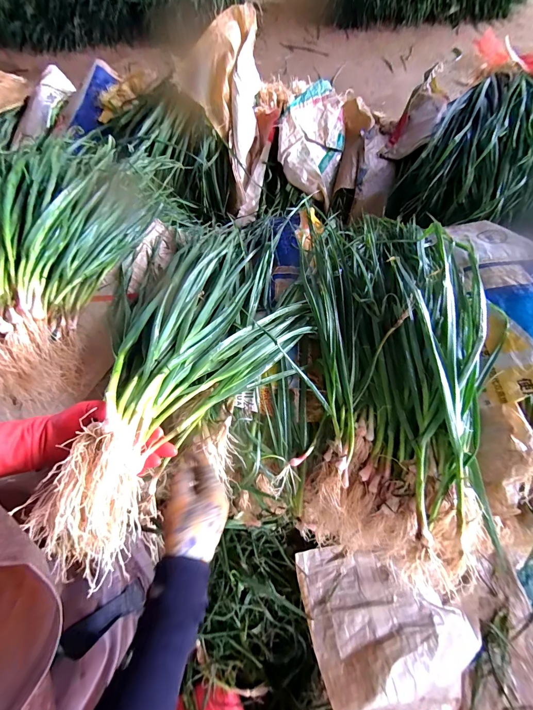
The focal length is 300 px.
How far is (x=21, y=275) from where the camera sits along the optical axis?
1.787 ft

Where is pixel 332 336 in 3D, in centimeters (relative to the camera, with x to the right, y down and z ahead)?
(11.6, -3.3, 52.3)

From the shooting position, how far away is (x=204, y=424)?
0.508 metres

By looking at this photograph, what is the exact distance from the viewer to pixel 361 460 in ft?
1.699

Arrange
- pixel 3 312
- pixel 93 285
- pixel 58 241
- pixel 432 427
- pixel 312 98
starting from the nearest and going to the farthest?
pixel 432 427 < pixel 3 312 < pixel 58 241 < pixel 93 285 < pixel 312 98

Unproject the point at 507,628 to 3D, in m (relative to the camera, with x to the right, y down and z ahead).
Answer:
(0.802, 0.910, 0.986)

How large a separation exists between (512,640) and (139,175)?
182.7 centimetres

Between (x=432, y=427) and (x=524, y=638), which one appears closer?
(x=432, y=427)

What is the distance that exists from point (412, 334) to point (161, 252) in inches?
24.12

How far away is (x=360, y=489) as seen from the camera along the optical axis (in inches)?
19.74

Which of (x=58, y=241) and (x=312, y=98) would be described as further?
(x=312, y=98)

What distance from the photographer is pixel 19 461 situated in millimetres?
346

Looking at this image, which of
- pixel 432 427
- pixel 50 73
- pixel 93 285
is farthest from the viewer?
pixel 50 73

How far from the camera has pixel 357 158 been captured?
0.959 metres

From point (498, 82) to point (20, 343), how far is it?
134.4 cm

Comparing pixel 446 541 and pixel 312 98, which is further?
pixel 312 98

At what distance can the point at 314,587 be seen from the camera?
84.4cm

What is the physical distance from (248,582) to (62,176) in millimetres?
1163

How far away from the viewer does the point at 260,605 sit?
0.844m

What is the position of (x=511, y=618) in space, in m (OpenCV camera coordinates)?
(0.813, 0.874, 0.986)

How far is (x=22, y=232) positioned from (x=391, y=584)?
1.262 m

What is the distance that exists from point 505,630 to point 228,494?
118.4cm

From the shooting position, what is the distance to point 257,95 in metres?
1.044
